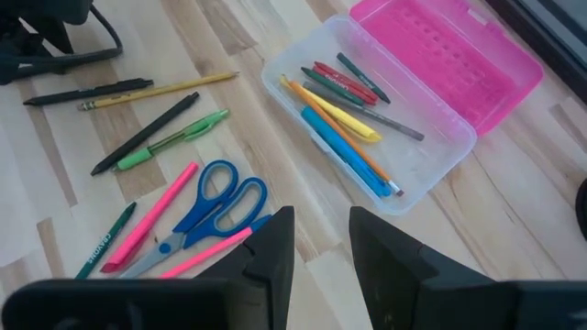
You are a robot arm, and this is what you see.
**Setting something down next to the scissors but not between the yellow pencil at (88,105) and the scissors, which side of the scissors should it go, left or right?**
Right

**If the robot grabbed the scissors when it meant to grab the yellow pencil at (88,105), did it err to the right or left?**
Right

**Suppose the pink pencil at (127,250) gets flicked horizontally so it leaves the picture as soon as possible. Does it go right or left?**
Left

